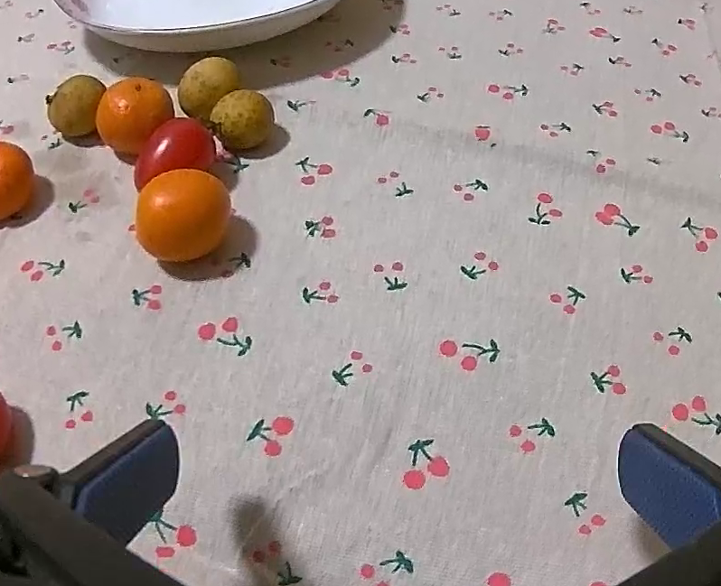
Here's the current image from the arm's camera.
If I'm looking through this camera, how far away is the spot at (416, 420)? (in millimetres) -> 204mm
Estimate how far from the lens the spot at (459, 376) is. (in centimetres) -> 21.4cm
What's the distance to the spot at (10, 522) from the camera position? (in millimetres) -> 74mm
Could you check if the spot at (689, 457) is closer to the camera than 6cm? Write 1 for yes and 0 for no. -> 0
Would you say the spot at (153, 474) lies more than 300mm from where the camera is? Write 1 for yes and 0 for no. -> 0
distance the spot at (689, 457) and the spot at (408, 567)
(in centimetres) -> 9.3cm
